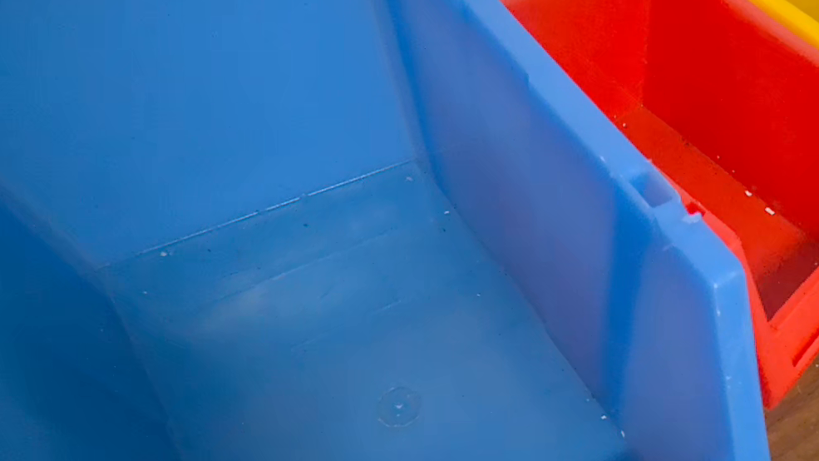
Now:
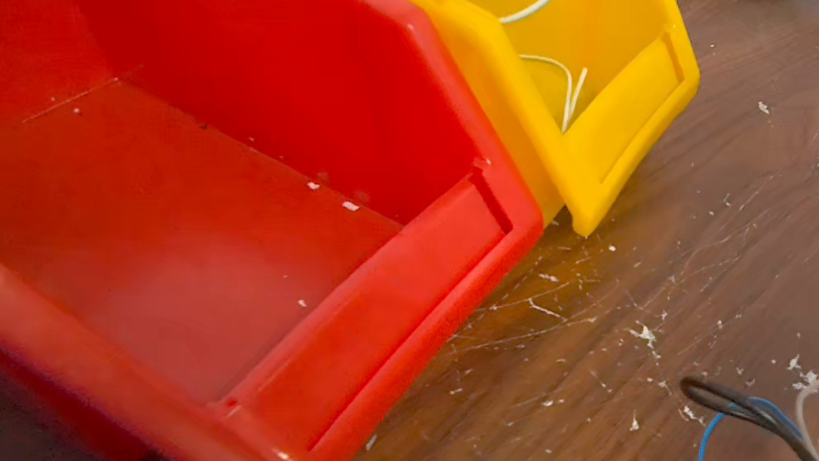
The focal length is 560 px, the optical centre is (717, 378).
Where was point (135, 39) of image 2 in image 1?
[675, 86]
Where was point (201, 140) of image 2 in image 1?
[684, 152]
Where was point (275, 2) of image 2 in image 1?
[787, 86]
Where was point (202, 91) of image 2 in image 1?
[698, 123]
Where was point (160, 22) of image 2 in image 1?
[699, 80]
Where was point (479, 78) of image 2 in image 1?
out of view
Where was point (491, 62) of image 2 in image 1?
out of view
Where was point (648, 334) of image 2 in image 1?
out of view
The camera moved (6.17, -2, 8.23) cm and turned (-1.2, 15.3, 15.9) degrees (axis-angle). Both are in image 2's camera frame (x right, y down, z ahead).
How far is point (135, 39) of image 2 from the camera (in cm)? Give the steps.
Match in image 1: (675, 86)
Lens distortion: small, but non-square pixels can throw off triangulation
Depth ~ 19.4 cm
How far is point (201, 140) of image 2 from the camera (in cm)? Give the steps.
Match in image 1: (684, 152)
Lens distortion: small, but non-square pixels can throw off triangulation
Depth ~ 21.0 cm
